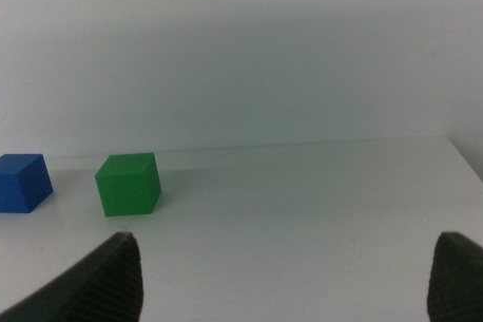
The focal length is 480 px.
- Would a 20 inches advance of the TCP along its approach vector fall short of the green cube? Reply YES or NO.
- NO
- How far must I translate sideways so my jaws align with the green cube? (Unit: inches)
- Left by 5.7 inches
